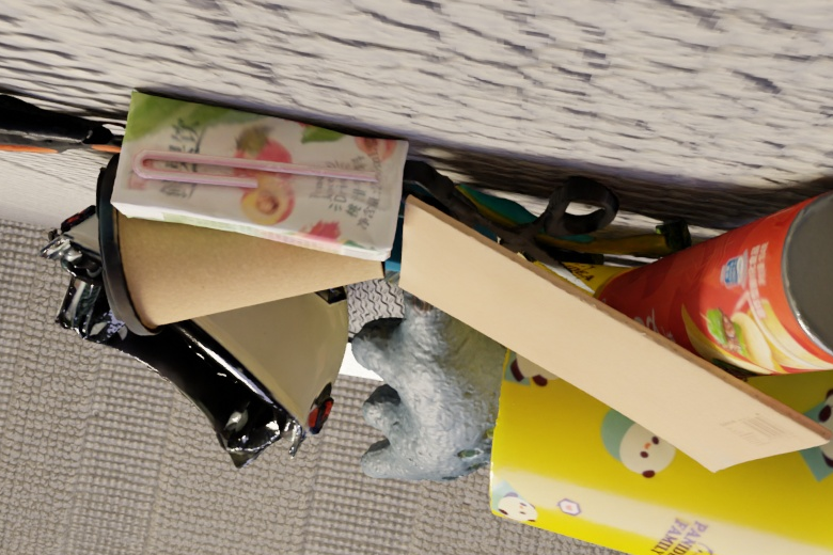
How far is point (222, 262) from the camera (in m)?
0.447
